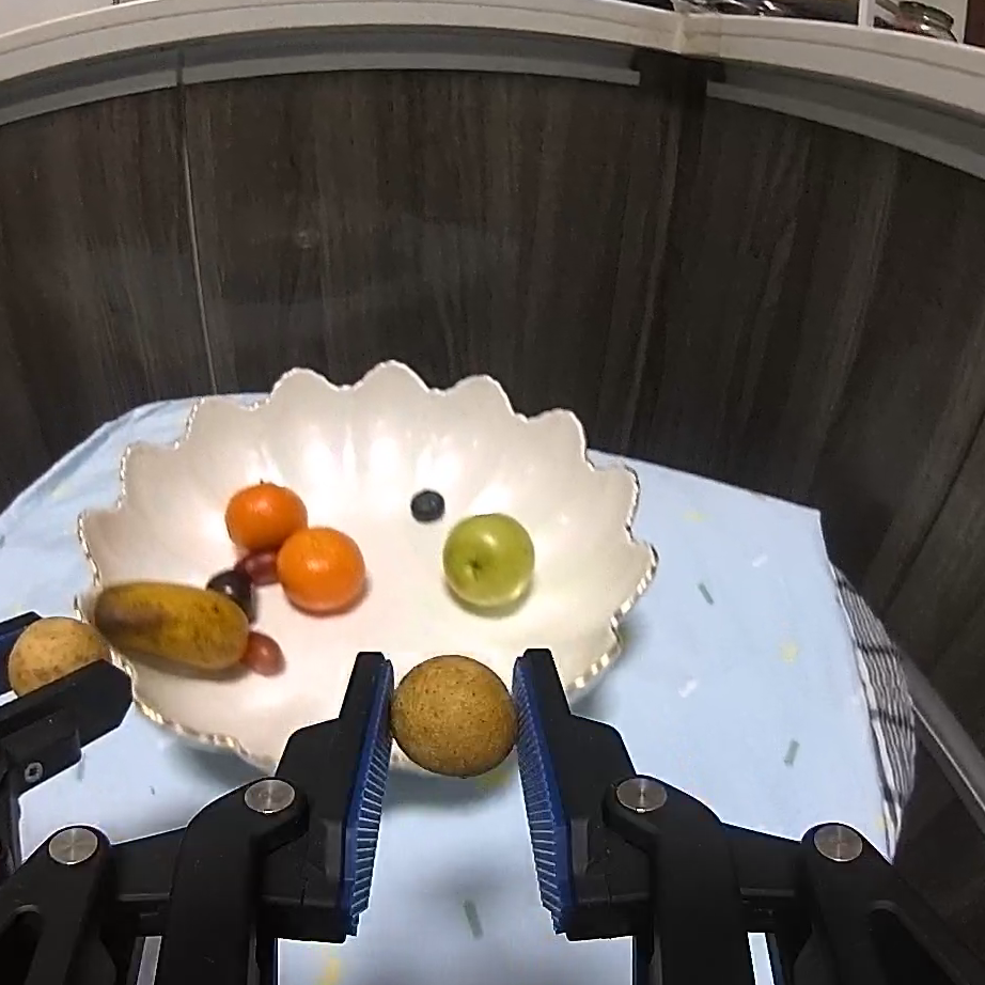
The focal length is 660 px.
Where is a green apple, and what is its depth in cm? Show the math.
Location: (487, 561)
Endpoints: (483, 515), (494, 615)
Size in the image = sqrt((494 - 483)^2 + (615 - 515)^2) = 101 px
Physical size ≈ 5.2 cm
Distance from the camera = focal length * physical size / size in the image = 660 * 5.2 / 101 = 34.0 cm
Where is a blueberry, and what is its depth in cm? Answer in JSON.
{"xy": [428, 505], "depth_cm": 39.6}
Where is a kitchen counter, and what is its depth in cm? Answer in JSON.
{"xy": [442, 3], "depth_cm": 40.5}
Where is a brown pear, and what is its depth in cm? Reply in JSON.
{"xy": [170, 625], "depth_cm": 26.3}
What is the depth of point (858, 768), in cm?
25.5
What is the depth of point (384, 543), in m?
0.39
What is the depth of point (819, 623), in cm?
33.2
